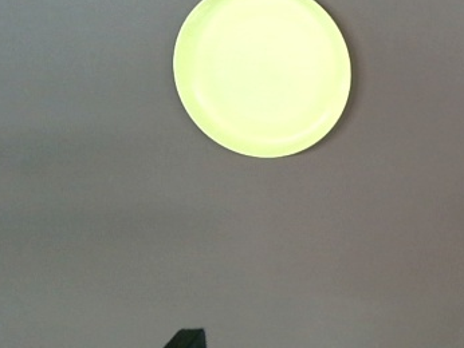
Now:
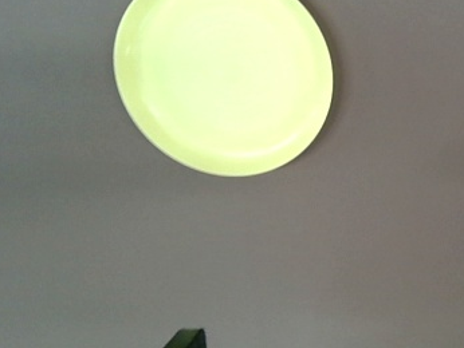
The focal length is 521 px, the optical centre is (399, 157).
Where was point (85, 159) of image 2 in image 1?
[136, 144]
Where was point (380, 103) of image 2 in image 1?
[388, 100]
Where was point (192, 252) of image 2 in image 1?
[220, 230]
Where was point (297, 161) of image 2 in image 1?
[314, 148]
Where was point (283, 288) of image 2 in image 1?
[298, 266]
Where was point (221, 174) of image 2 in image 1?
[249, 155]
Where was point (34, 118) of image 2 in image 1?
[98, 107]
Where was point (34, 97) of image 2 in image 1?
[101, 88]
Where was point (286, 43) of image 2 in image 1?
[313, 47]
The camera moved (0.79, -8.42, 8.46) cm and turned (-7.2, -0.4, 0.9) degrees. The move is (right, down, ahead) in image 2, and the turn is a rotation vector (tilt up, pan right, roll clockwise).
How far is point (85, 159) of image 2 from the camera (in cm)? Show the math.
Same point in image 1: (136, 144)
Lens distortion: small
Corrected for the turn = (136, 144) rotated by (7.2, 0.4, -0.9) degrees = (137, 82)
Disparity in y = 82 - 159 = -77 px
Pixels from centre = 82 - 157 = -75 px
Depth = (focal length * move down - pixels from centre * move ahead) / disparity = (521 * (-8.42) - (-75) * 8.46) / (-77) = (-4386.82 - (-634.5)) / (-77) = -3752.32 / (-77) = 48.7 cm
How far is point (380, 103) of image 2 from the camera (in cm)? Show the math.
Same point in image 1: (388, 100)
Lens distortion: small
Corrected for the turn = (388, 100) rotated by (7.2, 0.4, -0.9) degrees = (390, 33)
Disparity in y = 33 - 103 = -70 px
Pixels from centre = 33 - 157 = -124 px
Depth = (focal length * move down - pixels from centre * move ahead) / disparity = (521 * (-8.42) - (-124) * 8.46) / (-70) = (-4386.82 - (-1049.04)) / (-70) = -3337.78 / (-70) = 47.7 cm
